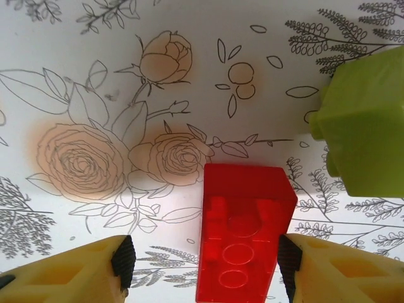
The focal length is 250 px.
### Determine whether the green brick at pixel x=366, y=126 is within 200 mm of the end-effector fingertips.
yes

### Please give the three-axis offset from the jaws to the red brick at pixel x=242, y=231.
13 mm right, 7 mm up and 0 mm back

